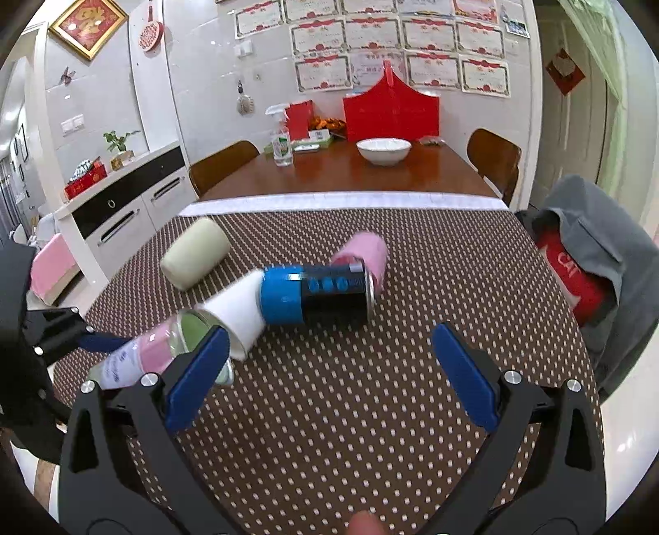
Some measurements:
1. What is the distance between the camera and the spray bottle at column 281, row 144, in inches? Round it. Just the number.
32
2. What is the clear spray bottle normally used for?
Spraying liquid
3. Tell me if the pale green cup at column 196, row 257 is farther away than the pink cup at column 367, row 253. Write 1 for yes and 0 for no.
1
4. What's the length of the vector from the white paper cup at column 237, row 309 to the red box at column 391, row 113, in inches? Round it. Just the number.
40
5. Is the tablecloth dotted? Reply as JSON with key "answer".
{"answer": "yes"}
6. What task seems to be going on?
A gripper is being used to handle the cups and containers lying on a table.
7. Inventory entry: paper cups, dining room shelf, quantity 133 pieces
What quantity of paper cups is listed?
133 pieces
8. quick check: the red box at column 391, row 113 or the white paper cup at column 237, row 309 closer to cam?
white paper cup
